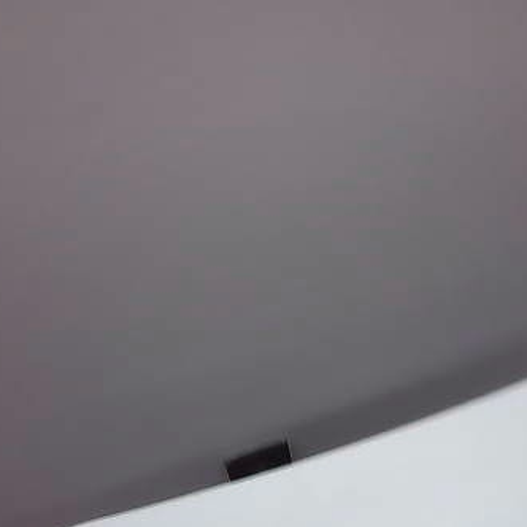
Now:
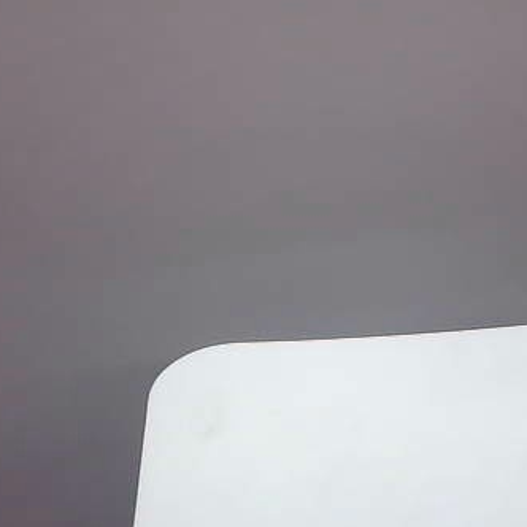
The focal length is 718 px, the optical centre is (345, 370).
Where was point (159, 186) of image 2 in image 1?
out of view
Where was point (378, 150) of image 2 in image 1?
[202, 278]
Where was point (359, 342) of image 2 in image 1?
[203, 500]
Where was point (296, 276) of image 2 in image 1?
[150, 405]
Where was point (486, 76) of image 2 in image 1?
[287, 199]
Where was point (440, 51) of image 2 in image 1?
[239, 185]
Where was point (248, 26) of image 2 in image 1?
[48, 195]
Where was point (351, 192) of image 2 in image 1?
[186, 320]
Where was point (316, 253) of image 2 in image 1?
[165, 380]
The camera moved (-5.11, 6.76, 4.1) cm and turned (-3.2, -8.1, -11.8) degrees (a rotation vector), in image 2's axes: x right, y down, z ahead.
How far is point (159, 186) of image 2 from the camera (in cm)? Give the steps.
In image 1: out of view, so can't triangulate
Depth by eye ≈ 75.9 cm
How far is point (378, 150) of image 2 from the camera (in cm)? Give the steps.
In image 1: (202, 278)
Lens distortion: small
Corrected for the turn = (202, 278) rotated by (3.2, 8.1, 11.8) degrees = (329, 222)
Disparity in y = 222 - 150 = 72 px
Pixels from centre = 222 - 370 = -148 px
Depth = (focal length * move down - pixels from centre * move ahead) / disparity = (718 * 6.76 - (-148) * 4.1) / 72 = (4853.68 - (-606.8)) / 72 = 5460.48 / 72 = 75.8 cm
